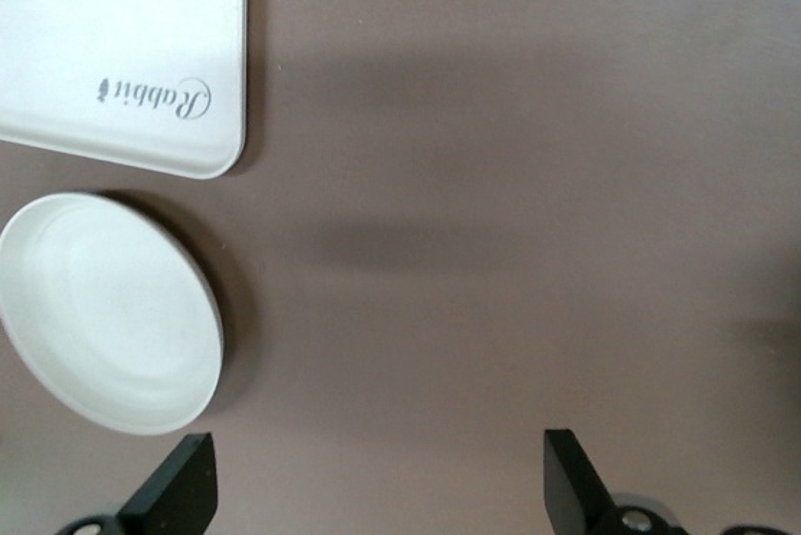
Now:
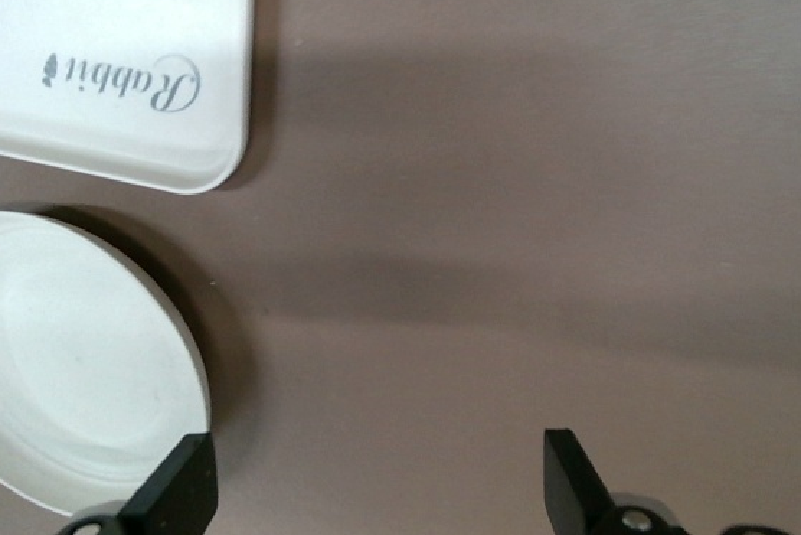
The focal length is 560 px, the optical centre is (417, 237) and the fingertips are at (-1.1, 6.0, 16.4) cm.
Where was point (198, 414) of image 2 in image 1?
[215, 350]
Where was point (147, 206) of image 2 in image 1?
[173, 188]
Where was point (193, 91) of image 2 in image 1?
[206, 103]
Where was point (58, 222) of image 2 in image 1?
[112, 202]
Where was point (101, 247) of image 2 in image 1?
[144, 221]
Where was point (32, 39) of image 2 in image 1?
[90, 67]
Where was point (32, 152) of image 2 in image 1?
[89, 150]
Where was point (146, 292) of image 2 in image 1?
[175, 252]
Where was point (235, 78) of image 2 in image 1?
[236, 92]
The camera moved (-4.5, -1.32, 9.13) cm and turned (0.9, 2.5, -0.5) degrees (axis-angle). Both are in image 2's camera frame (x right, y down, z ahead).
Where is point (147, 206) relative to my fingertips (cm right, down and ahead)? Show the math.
Same point in image 1: (173, 188)
Lens distortion: small, but there's too little parallax to triangulate reliably
Estimated depth ≈ 28.9 cm
Right of the camera = (x - centre x) · depth / focal length = (147 - 417) · 28.9 / 560 = -13.9 cm
Down from the camera = (y - centre y) · depth / focal length = (206 - 237) · 28.9 / 560 = -1.6 cm
From the fingertips = (right, down, depth) - fingertips = (-13.9, -1.6, 28.9) - (-1.1, 6.0, 16.4) = (-12.8, -7.6, 12.5) cm
Between the fingers? no
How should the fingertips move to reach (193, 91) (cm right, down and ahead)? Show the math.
Same point in image 1: (206, 103)
Lens distortion: small
Without the rotation = (206, 103) rotated by (-0.9, -2.5, 0.5) degrees = (180, 108)
Disparity in y = 108 - 91 = 17 px
Pixels from centre = 108 - 237 = -129 px
Depth = (focal length · move down - pixels from centre · move ahead) / disparity = (560 · (-1.32) - (-129) · 9.13) / 17 = (-739.2 - (-1177.77)) / 17 = 438.57 / 17 = 25.8 cm
Right of the camera = (x - centre x) · depth / focal length = (193 - 417) · 25.8 / 560 = -10.3 cm
Down from the camera = (y - centre y) · depth / focal length = (91 - 237) · 25.8 / 560 = -6.7 cm
From the fingertips = (right, down, depth) - fingertips = (-10.3, -6.7, 25.8) - (-1.1, 6.0, 16.4) = (-9.2, -12.7, 9.4) cm
Between the fingers? no
